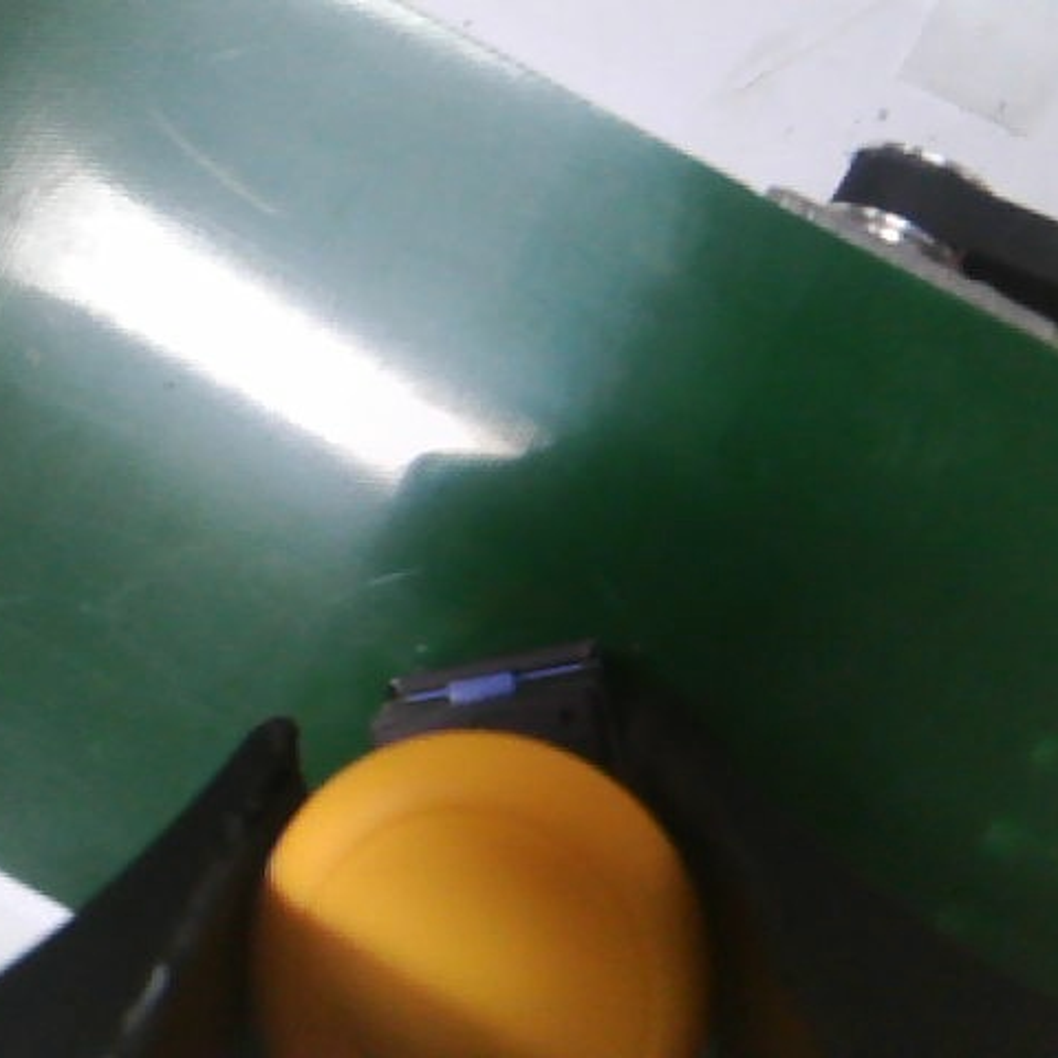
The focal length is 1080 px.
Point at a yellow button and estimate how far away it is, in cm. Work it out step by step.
Position in the image: (481, 904)
Opposite edges: (265, 893), (695, 893)
Size in the image = 695 - 265 = 430 px
Real size ≈ 3.3 cm
Depth = focal length · real size / size in the image = 1080 · 3.3 / 430 = 8.3 cm
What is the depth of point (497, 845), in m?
0.08
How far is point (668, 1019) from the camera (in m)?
0.08
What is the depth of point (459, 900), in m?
0.08
